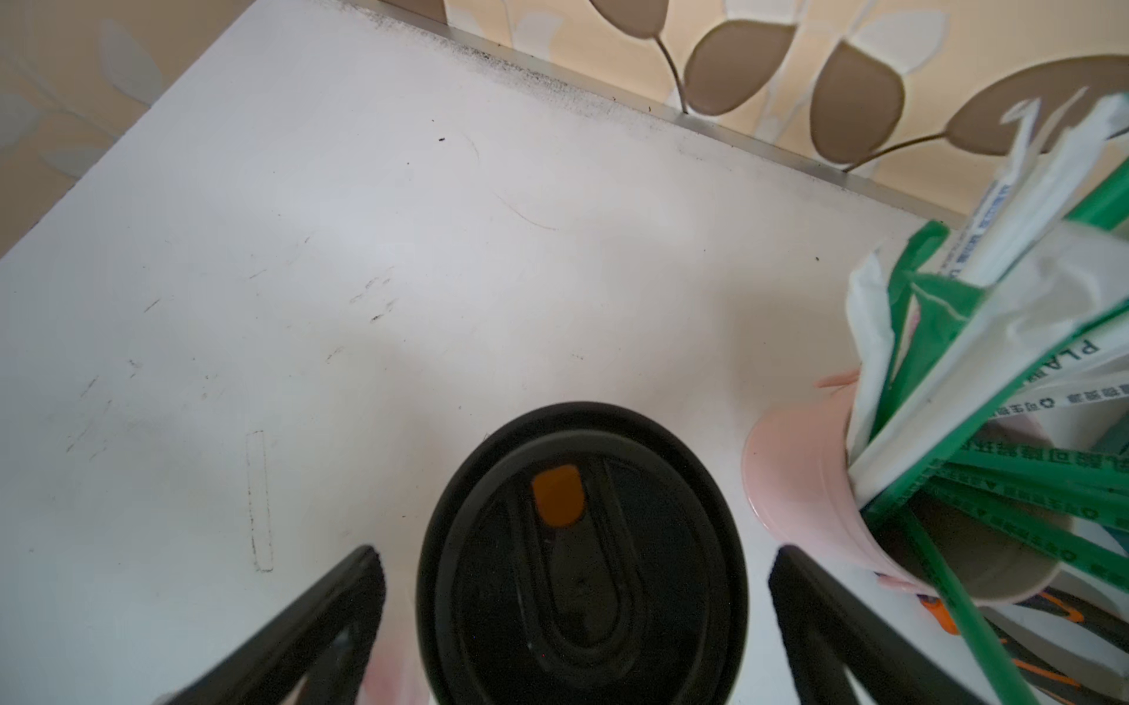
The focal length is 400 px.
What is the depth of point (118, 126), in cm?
41.6
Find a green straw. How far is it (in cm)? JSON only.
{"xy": [931, 564], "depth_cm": 15.7}
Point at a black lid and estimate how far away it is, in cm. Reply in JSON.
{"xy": [582, 591], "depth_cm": 9.8}
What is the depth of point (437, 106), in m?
0.381
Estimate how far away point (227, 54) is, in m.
0.402
